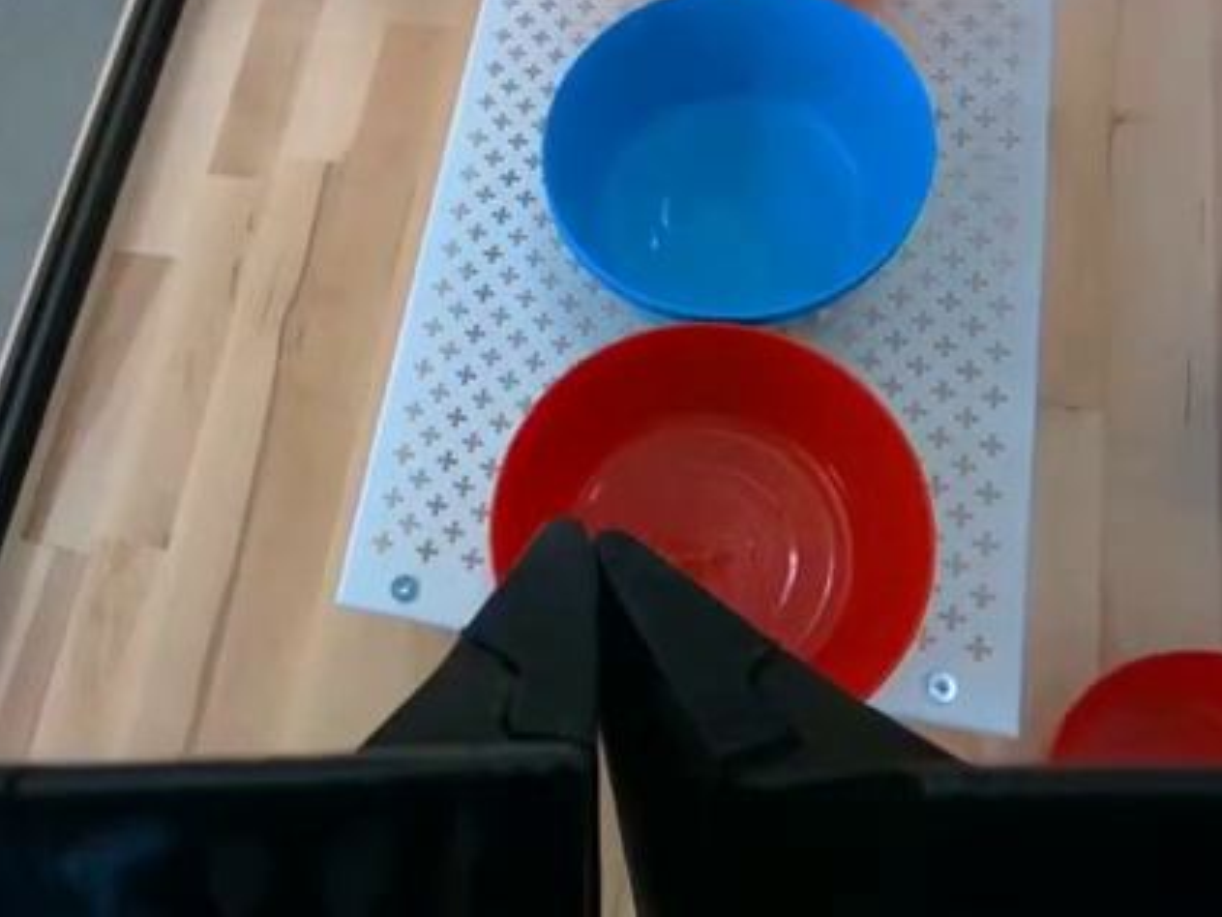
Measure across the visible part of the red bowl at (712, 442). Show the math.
Physical size ≈ 11.7 cm
Edge pixels: (525, 420), (934, 552)
Size in pixels = √((934 − 525)² + (552 − 420)²) = 430 px
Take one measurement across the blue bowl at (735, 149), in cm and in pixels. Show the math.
Physical size ≈ 12.0 cm
Edge pixels: (541, 152), (936, 152)
Size in pixels = 936 − 541 = 395 px
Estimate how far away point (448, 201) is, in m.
0.360
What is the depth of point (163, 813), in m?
0.036
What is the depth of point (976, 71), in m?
0.338
